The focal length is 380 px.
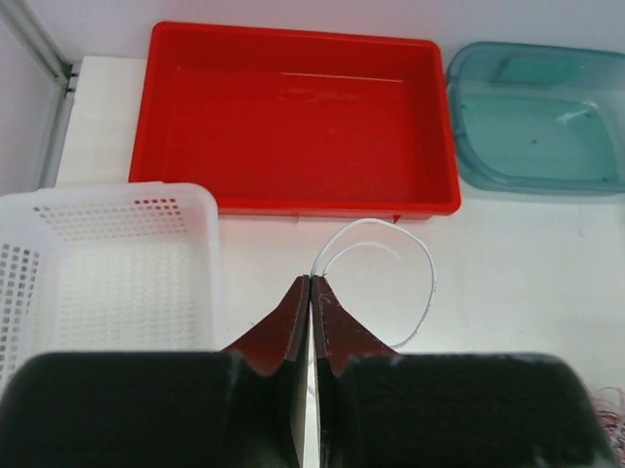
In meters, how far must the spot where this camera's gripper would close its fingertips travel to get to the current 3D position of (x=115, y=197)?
0.38

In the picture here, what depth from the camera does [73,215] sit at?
0.47 m

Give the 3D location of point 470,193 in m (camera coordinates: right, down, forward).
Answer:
(0.272, -0.082, 0.592)

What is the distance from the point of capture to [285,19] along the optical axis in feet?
1.82

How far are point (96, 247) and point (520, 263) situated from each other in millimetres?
624

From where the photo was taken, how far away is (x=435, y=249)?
1.842 feet

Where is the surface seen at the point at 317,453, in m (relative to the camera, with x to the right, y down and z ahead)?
(0.003, 0.038, 0.067)

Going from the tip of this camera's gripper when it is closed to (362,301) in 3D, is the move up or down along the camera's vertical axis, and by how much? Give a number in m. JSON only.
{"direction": "down", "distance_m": 0.065}

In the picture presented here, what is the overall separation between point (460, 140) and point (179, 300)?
1.490 ft

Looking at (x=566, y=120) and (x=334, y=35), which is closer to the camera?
(x=334, y=35)

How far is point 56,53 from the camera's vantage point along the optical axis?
2.023ft

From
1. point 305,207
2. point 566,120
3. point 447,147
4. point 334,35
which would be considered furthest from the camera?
point 566,120

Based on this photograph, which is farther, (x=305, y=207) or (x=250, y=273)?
(x=250, y=273)

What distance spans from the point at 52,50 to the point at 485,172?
699 mm

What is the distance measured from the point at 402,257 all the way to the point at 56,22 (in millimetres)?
628

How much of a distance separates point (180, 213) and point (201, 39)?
28.5cm

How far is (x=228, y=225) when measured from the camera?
1.815 feet

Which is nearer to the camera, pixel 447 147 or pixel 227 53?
pixel 447 147

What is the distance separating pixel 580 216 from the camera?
0.59 metres

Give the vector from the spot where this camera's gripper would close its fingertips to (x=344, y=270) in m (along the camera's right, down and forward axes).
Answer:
(0.065, 0.021, 0.396)

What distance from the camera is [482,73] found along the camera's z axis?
2.056 ft

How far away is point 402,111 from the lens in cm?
62.3

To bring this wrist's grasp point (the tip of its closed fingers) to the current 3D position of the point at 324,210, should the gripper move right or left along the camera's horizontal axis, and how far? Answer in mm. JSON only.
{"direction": "right", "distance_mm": 33}

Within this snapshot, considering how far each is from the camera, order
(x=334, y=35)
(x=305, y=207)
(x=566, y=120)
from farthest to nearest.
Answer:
(x=566, y=120) > (x=334, y=35) > (x=305, y=207)

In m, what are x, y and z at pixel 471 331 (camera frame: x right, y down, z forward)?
(0.245, 0.124, 0.530)

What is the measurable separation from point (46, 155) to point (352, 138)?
1.601ft

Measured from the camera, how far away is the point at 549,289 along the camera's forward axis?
21.82 inches
